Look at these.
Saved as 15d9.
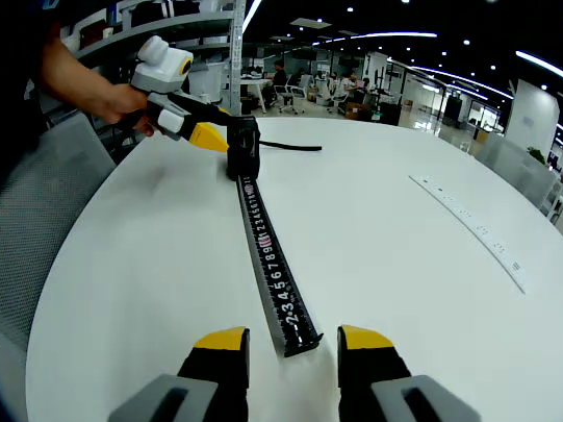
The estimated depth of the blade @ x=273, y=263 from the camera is 0.172 metres.
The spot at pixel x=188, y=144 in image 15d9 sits 0.451 metres from the camera.
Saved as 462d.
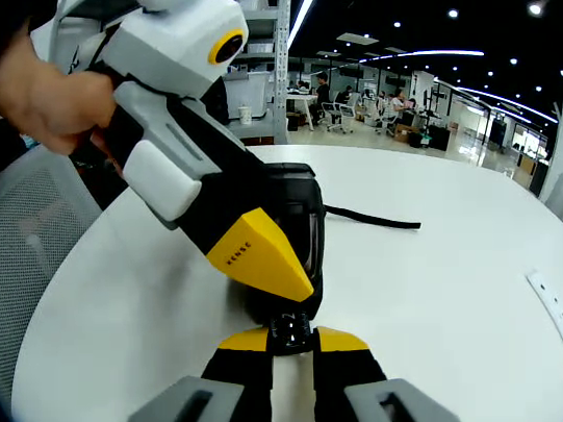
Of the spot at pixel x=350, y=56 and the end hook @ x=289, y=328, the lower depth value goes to the end hook @ x=289, y=328.
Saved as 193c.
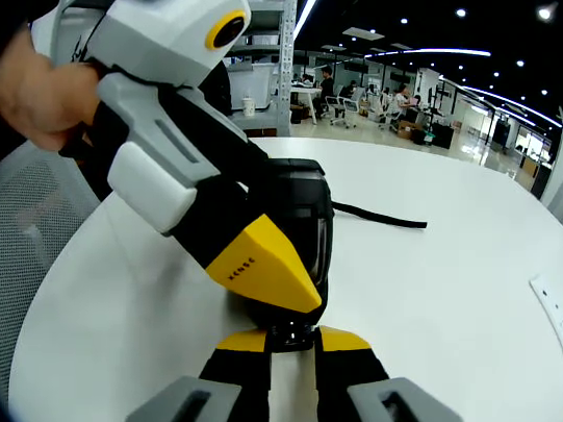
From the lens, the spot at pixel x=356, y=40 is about 4.308 metres away.
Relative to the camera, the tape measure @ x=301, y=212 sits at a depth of 0.100 metres.
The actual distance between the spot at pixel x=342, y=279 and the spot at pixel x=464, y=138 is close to 5.798 metres.
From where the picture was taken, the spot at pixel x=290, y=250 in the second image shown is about 0.104 metres away.
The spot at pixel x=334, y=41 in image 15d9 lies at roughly 4.739 metres from the camera.
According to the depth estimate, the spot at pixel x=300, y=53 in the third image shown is 4.743 metres from the camera.
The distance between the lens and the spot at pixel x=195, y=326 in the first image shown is 0.139 metres.
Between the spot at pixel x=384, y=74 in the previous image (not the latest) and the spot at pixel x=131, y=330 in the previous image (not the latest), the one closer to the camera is the spot at pixel x=131, y=330 in the previous image (not the latest).
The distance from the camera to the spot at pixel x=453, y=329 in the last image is 0.109 metres.
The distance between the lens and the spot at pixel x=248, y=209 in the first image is 0.236 metres.
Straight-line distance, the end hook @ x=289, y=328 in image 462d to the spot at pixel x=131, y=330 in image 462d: 0.119 metres.
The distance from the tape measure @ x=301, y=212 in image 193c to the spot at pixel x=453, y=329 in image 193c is 0.148 metres.
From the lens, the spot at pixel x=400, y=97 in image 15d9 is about 4.240 metres away.
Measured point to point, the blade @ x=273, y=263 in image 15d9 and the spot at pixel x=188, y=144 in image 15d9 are 0.395 metres apart.
